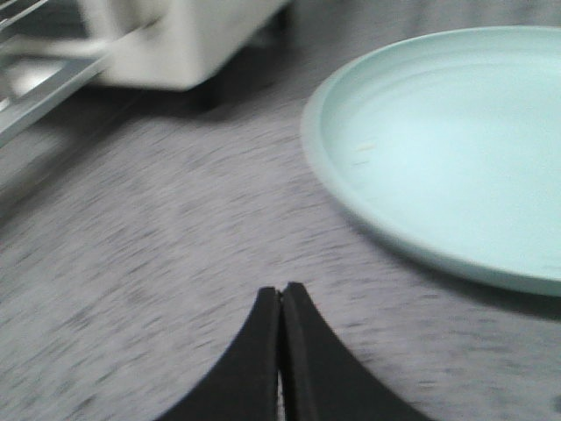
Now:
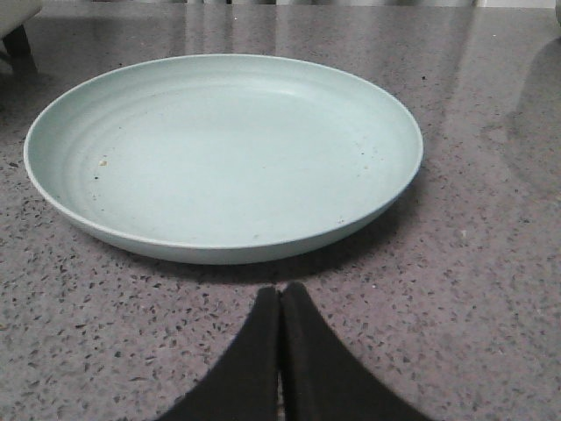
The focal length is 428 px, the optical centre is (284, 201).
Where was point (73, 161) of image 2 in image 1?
[339, 143]
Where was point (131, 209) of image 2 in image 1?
[401, 202]
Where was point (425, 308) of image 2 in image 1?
out of view
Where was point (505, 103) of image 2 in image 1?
out of view
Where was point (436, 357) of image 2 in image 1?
out of view
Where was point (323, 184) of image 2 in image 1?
out of view
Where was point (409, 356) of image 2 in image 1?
out of view
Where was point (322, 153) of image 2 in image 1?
out of view
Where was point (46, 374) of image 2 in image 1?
hidden
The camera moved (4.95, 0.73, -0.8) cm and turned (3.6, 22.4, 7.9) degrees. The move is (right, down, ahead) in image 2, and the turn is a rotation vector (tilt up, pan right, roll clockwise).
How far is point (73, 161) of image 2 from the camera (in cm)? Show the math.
Match in image 1: (339, 143)
Lens distortion: small
Corrected for the turn = (339, 143) rotated by (-3.6, -22.4, -7.9) degrees = (162, 174)
Shift in x = 162 - 73 = 89 px
Pixels from centre = 162 - 284 = -122 px
Depth = (focal length * move right - pixels from centre * move ahead) / shift = (428 * 4.95 - (-122) * (-0.8)) / 89 = (2118.6 - 97.6) / 89 = 2021 / 89 = 22.7 cm
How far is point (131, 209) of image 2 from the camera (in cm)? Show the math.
Match in image 1: (401, 202)
Lens distortion: small
Corrected for the turn = (401, 202) rotated by (-3.6, -22.4, -7.9) degrees = (232, 225)
Shift in x = 232 - 131 = 101 px
Pixels from centre = 232 - 284 = -52 px
Depth = (focal length * move right - pixels from centre * move ahead) / shift = (428 * 4.95 - (-52) * (-0.8)) / 101 = (2118.6 - 41.6) / 101 = 2077 / 101 = 20.6 cm
